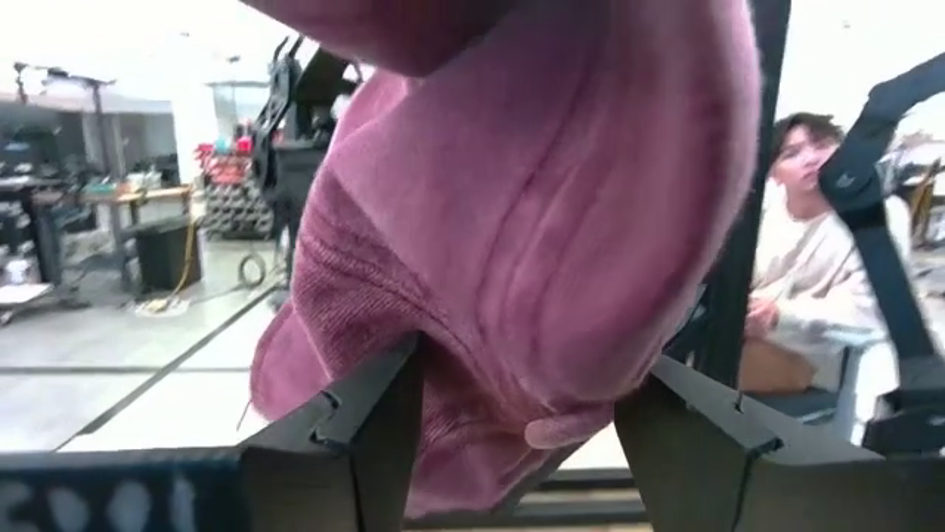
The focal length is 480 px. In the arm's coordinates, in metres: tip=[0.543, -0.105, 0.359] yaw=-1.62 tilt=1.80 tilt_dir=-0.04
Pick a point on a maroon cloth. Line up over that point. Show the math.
Maroon cloth: at (533, 222)
Where the gripper would land: (515, 449)
Offset right in the picture ~ -0.001 m
Offset up in the picture ~ -0.021 m (measured parallel to the ground, though from here the point appears above the landing spot)
Picture right, in the arm's axes = (cos(yaw), sin(yaw)) = (cos(-1.62), sin(-1.62)) = (-0.049, -0.999)
Picture up, in the arm's axes = (-sin(yaw), cos(yaw)) = (0.999, -0.049)
Move = offset right * picture right + offset up * picture up = -0.001 * (-0.049, -0.999) + (-0.021) * (0.999, -0.049) = (-0.021, 0.002) m
New position = tip + move = (0.543, -0.105) + (-0.021, 0.002) = (0.522, -0.103) m
Length of the move = sqrt((-0.021)**2 + 0.002**2) = 0.021 m
Lined up before the move (within 0.02 m)? 0.021 >= 0.02, so no
